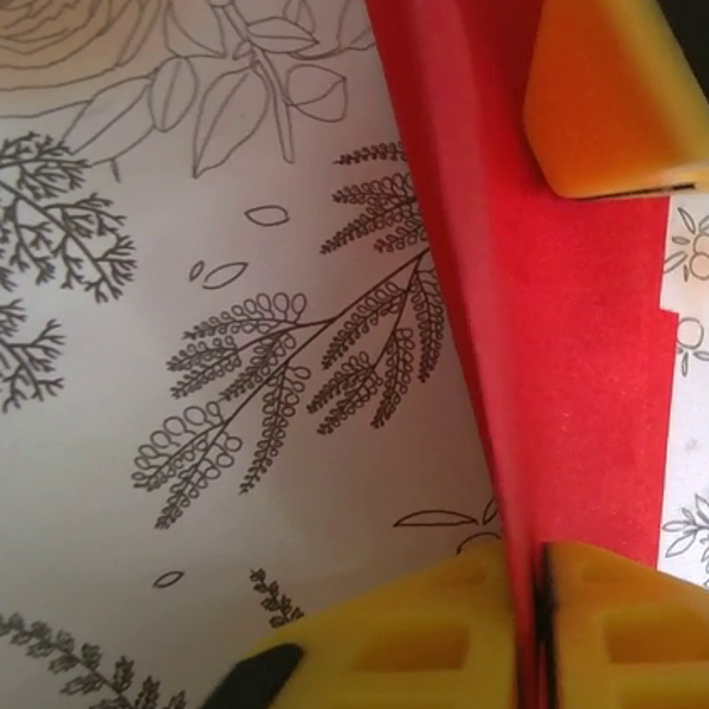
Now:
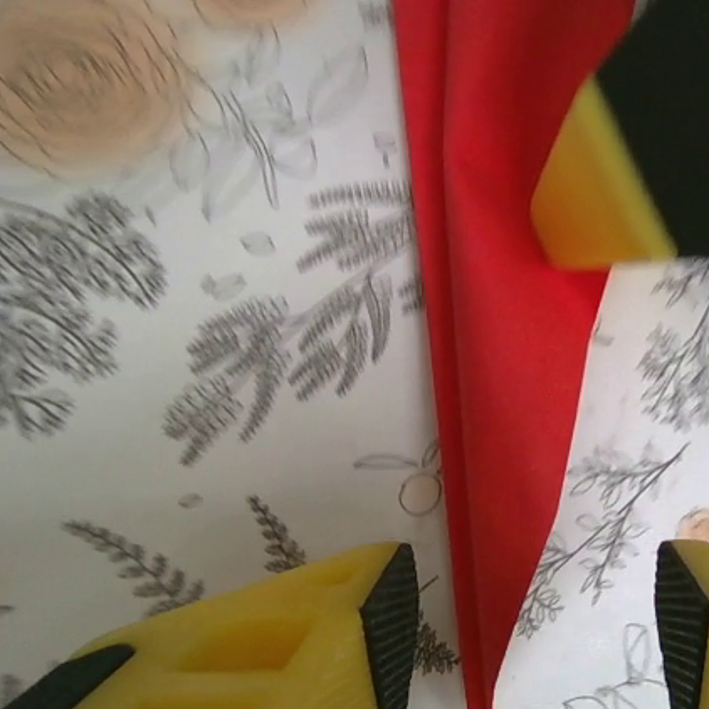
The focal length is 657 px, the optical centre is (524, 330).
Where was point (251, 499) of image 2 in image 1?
[254, 575]
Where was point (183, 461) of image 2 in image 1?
[160, 522]
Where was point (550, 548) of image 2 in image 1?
hidden
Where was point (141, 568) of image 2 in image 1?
[97, 679]
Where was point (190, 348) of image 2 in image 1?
[172, 363]
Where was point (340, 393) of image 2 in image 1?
[376, 425]
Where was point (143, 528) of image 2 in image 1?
[101, 619]
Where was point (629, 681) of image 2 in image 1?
out of view
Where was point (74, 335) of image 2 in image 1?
[3, 342]
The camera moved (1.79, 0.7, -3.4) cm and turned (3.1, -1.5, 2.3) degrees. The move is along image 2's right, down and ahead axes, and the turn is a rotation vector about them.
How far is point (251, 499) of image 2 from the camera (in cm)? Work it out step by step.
In image 1: (254, 575)
Lens distortion: small
Without the rotation = (254, 575) rotated by (-3.1, 1.5, -2.3) degrees = (279, 624)
Shift in y = 624 − 499 = 125 px
Pixels from centre = 624 − 330 = 294 px
Depth = (focal length × move down − pixels from centre × move ahead) / shift = (657 × 0.7 − 294 × (-3.4)) / 125 = (459.9 − (-999.6)) / 125 = 1459.5 / 125 = 11.7 cm
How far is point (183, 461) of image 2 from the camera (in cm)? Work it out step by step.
In image 1: (160, 522)
Lens distortion: small
Without the rotation = (160, 522) rotated by (-3.1, 1.5, -2.3) degrees = (185, 573)
Shift in y = 573 − 461 = 112 px
Pixels from centre = 573 − 330 = 243 px
Depth = (focal length × move down − pixels from centre × move ahead) / shift = (657 × 0.7 − 243 × (-3.4)) / 112 = (459.9 − (-826.2)) / 112 = 1286.1 / 112 = 11.5 cm
